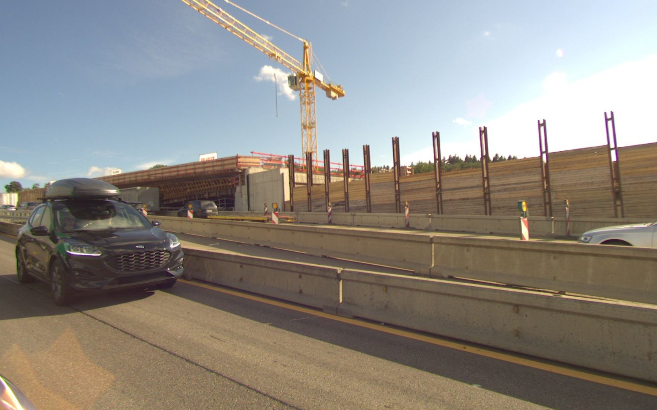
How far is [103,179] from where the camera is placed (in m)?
59.7

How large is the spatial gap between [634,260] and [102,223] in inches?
382

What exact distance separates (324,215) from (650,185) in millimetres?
17840

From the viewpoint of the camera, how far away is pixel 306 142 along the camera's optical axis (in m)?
70.4

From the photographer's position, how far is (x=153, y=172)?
49.8 meters

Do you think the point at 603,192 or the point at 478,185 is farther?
the point at 478,185

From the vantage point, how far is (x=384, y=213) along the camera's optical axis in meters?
28.3

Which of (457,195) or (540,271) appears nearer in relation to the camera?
(540,271)

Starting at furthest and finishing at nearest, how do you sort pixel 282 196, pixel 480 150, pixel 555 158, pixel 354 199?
pixel 282 196
pixel 354 199
pixel 480 150
pixel 555 158

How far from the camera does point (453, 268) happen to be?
7676mm

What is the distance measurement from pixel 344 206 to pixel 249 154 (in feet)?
48.0

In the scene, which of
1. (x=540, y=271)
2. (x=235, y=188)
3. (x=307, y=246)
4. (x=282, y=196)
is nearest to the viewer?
(x=540, y=271)

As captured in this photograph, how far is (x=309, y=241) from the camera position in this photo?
11419 mm

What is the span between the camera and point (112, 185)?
57.4 metres

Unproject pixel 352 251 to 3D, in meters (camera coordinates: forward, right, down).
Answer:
(9.93, 0.62, 1.15)

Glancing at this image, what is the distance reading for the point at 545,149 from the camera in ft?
71.5

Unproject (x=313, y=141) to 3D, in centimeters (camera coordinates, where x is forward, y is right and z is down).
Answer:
(7208, -270, -1134)

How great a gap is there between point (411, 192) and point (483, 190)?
4819mm

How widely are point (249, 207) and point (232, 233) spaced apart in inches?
937

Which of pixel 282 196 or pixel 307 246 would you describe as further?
pixel 282 196

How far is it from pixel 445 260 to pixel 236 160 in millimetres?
33507

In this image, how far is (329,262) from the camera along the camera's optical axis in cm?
998

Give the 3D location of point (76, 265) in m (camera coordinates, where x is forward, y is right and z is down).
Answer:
(6.01, -3.89, 0.91)
